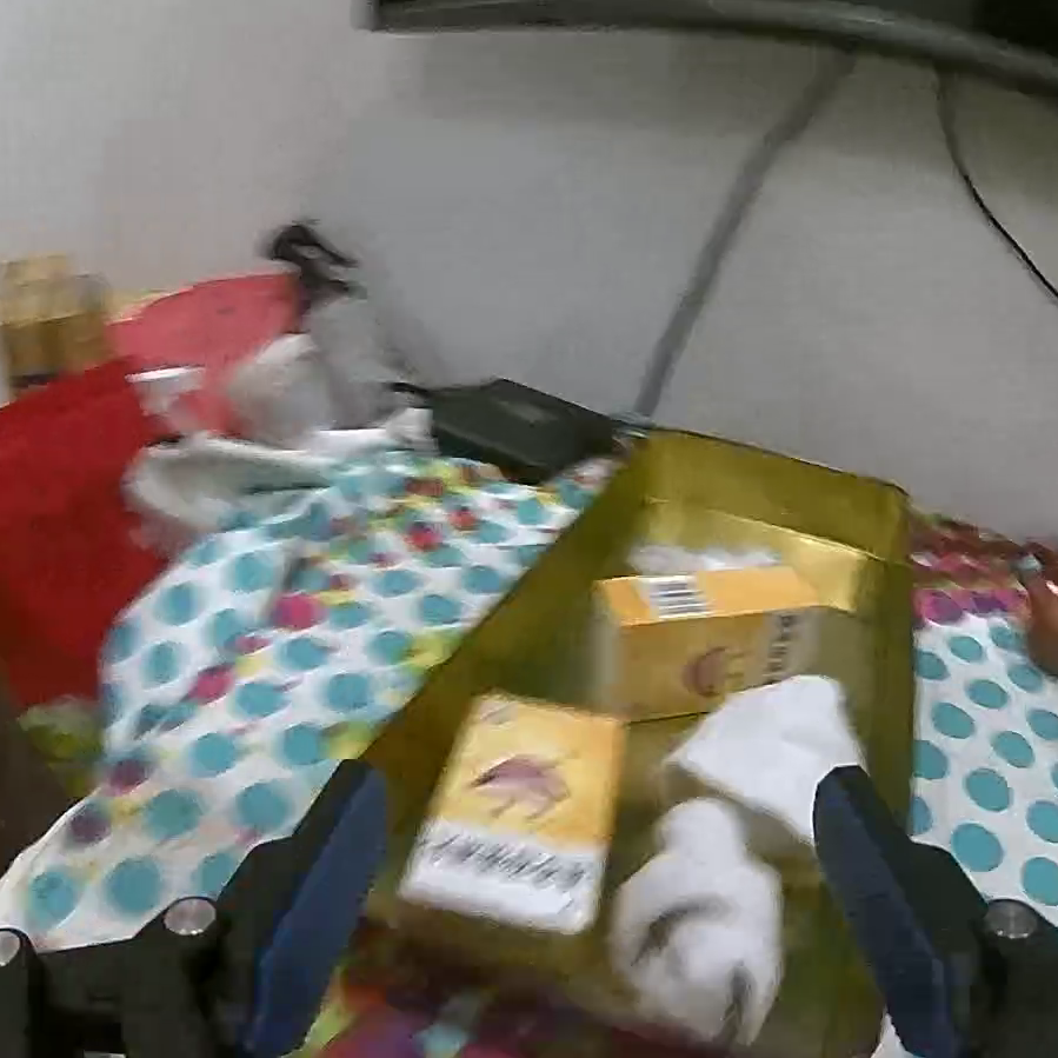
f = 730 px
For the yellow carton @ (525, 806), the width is 5.4 centimeters.
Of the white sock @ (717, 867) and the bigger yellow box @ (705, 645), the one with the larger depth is the bigger yellow box.
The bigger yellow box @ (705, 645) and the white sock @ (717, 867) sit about 10.8 centimeters from each other.
